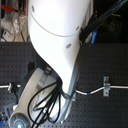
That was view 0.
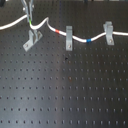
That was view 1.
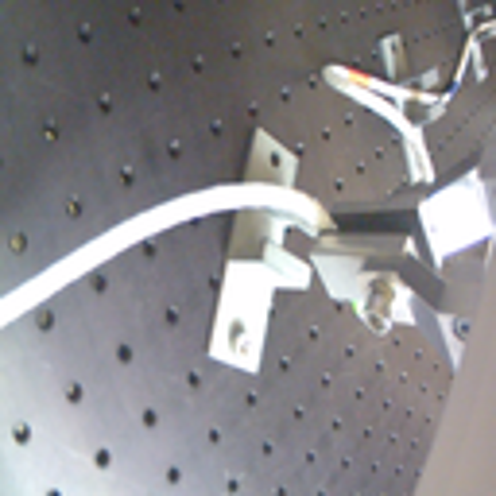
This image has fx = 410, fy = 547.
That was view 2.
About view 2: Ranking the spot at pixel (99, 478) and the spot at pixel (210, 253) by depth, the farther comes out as the spot at pixel (210, 253).
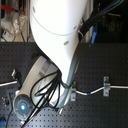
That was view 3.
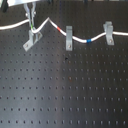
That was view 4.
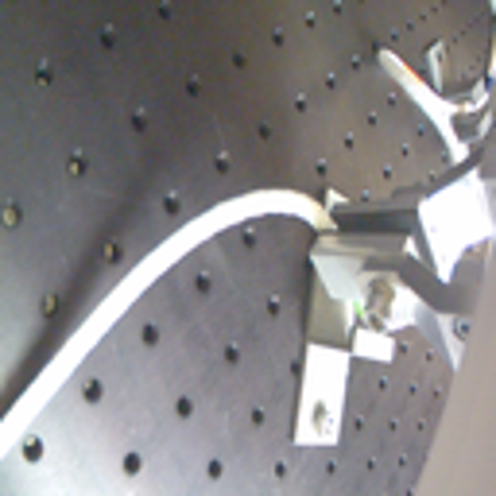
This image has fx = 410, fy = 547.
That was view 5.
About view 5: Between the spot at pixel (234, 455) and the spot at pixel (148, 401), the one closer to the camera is the spot at pixel (148, 401).
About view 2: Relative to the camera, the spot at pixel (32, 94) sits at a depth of 14.0 cm.
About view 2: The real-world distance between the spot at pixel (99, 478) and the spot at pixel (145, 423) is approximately 2.7 cm.
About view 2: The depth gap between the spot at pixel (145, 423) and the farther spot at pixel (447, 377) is 16.4 cm.
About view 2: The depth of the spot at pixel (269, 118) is 21.1 cm.
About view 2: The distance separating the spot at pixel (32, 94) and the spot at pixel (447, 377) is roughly 35.2 cm.
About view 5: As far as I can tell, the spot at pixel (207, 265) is 14.9 cm from the camera.
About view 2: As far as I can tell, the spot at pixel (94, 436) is 15.1 cm from the camera.
